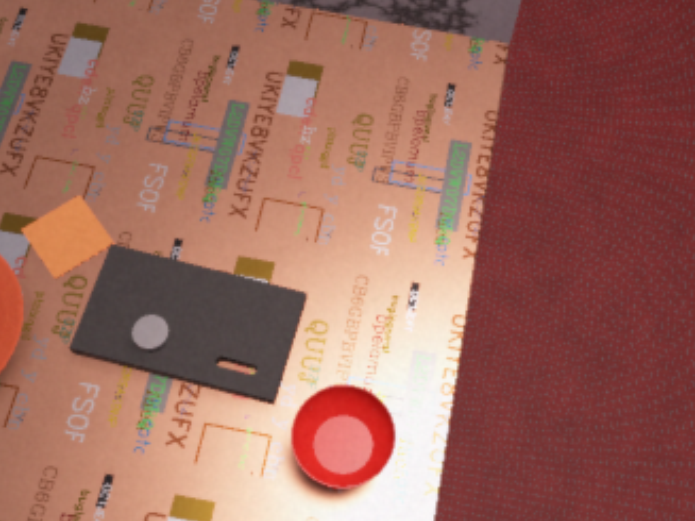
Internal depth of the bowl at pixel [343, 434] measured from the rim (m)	0.033 m
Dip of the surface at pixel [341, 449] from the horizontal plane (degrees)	0 deg
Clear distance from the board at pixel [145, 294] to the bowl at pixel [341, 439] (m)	0.033 m
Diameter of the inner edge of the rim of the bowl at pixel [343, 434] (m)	0.091 m
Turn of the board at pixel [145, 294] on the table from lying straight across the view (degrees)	15 deg
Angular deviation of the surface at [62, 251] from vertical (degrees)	90 deg
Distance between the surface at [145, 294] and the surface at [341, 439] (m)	0.233 m
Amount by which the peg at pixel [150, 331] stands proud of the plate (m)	0.011 m
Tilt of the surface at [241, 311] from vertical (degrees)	90 deg
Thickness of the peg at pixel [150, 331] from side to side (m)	0.033 m
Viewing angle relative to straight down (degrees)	25 deg
